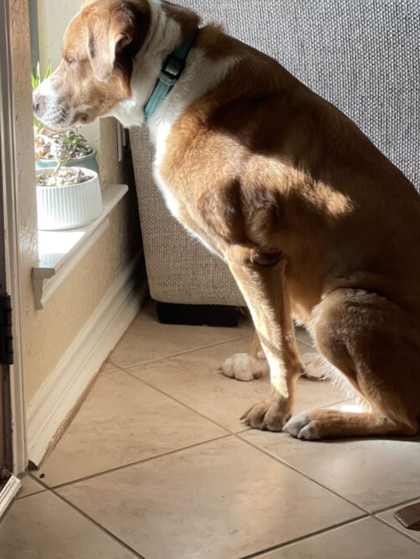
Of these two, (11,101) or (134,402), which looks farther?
(134,402)

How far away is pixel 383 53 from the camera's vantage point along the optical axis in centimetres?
233

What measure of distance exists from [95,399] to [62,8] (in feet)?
2.87

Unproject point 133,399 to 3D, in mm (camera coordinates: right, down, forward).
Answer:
(-162, 253, 2258)

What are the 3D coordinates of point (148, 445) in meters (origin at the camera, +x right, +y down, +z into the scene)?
(-0.12, 0.32, 2.06)

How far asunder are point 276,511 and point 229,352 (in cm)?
71

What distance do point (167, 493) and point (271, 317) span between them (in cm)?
40

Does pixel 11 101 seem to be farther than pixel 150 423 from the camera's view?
No

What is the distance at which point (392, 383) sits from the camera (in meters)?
2.02

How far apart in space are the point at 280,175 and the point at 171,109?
25 centimetres

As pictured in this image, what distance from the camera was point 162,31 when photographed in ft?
6.58

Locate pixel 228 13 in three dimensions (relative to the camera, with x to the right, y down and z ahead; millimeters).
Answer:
(41, -598, 2388)

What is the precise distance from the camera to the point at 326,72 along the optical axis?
2375mm

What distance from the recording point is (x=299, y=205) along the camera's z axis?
203 centimetres

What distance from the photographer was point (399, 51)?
2329 mm

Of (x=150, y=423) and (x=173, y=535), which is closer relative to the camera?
(x=173, y=535)

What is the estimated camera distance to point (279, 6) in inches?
92.7

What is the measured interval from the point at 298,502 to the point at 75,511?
39cm

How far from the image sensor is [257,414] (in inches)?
84.3

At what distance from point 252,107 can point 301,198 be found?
0.66 feet

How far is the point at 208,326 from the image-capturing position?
2672mm
